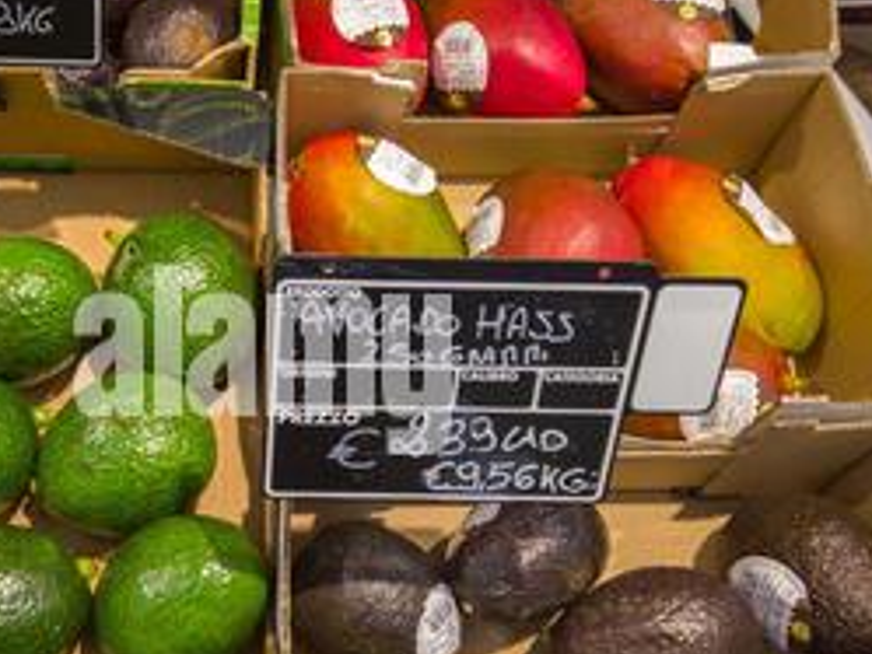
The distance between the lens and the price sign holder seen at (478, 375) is 83 cm.
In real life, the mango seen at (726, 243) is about 13 cm long.
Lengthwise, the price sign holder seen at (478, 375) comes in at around 19 cm.
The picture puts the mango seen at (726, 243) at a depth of 101 cm.
